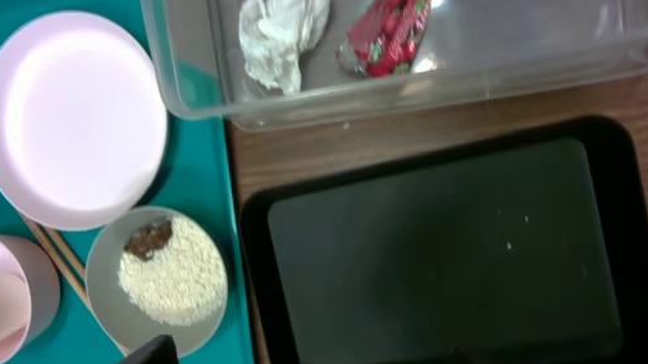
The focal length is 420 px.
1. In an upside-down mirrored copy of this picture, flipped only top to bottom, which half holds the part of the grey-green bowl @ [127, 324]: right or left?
left
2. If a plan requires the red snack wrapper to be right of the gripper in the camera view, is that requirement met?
yes
